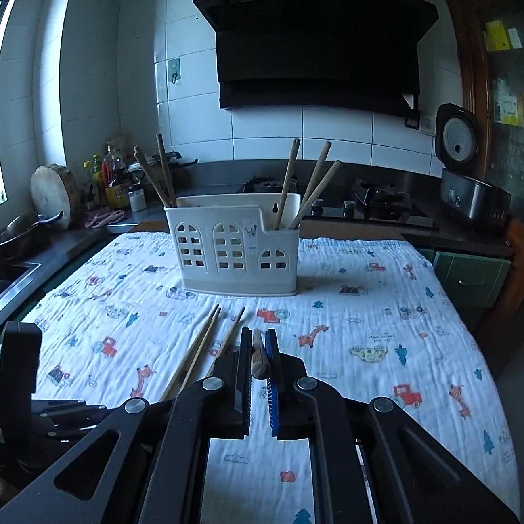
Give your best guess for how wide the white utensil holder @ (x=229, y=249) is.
The white utensil holder @ (x=229, y=249): about 18.6 cm.
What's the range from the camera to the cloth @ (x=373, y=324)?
Close to 31.8 cm.
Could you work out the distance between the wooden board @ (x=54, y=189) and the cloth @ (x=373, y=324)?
About 109.5 cm, straight-line.
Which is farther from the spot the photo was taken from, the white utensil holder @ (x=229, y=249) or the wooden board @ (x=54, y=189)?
The wooden board, by depth.
